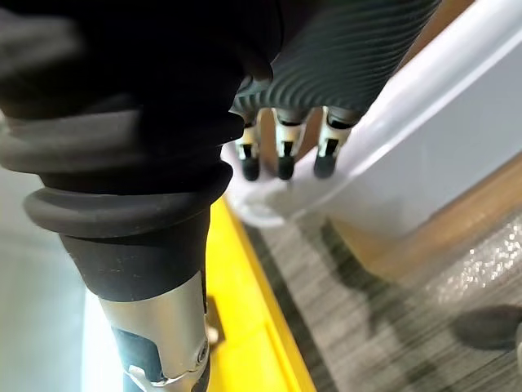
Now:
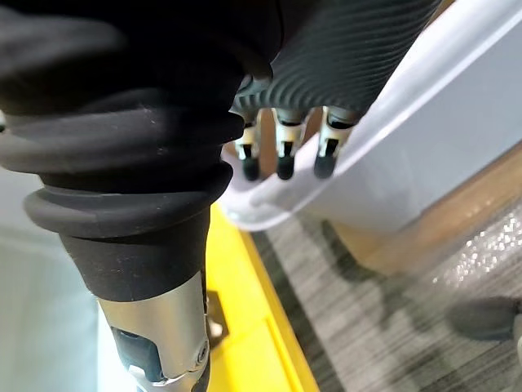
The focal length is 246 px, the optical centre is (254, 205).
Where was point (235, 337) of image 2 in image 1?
[232, 343]
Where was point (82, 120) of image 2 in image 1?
on the gripper
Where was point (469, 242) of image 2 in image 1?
[472, 250]
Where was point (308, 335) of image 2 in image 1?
[306, 342]
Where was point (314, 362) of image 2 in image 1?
[312, 370]
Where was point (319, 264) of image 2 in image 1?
[318, 270]
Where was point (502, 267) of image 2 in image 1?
[506, 275]
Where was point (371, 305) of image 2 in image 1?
[373, 313]
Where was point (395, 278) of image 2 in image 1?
[397, 285]
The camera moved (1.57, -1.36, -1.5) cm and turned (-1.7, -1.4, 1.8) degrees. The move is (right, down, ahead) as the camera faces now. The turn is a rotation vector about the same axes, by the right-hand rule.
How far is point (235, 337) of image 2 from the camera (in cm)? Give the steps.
In image 1: (232, 343)
Lens distortion: small
With the camera's turn undone = (232, 343) rotated by (1.7, 1.4, -1.8) degrees = (243, 334)
Shift in x = 243 − 235 = 8 px, too small to triangulate
Depth by eye ≈ 50.1 cm
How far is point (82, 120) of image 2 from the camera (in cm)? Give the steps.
In image 1: it moves with the camera, so can't triangulate
Depth by eye ≈ 4.8 cm
